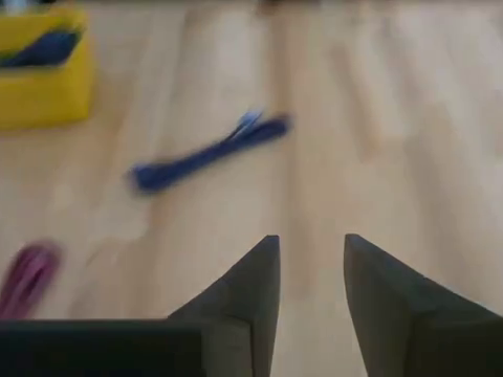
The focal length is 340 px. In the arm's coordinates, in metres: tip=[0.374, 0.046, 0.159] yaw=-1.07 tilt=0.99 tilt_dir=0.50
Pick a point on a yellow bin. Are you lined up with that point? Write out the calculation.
Yellow bin: at (11, 98)
Going straight down, the gripper lands at: (294, 352)
Error right in the image: about -0.270 m
Error up in the image: about 0.209 m
Image right, in the arm's axes = (cos(yaw), sin(yaw)) = (cos(-1.07), sin(-1.07)) = (0.480, -0.877)
Image up, in the arm's axes = (-sin(yaw), cos(yaw)) = (0.877, 0.480)
Move = error right * image right + error up * image up = -0.270 * (0.480, -0.877) + 0.209 * (0.877, 0.480) = (0.054, 0.337) m
Goal = tip + move = (0.374, 0.046) + (0.054, 0.337) = (0.428, 0.383) m
Length of the move = sqrt(0.054^2 + 0.337^2) = 0.341 m
Lined up (within 0.02 m)? 0.341 >= 0.02, so no
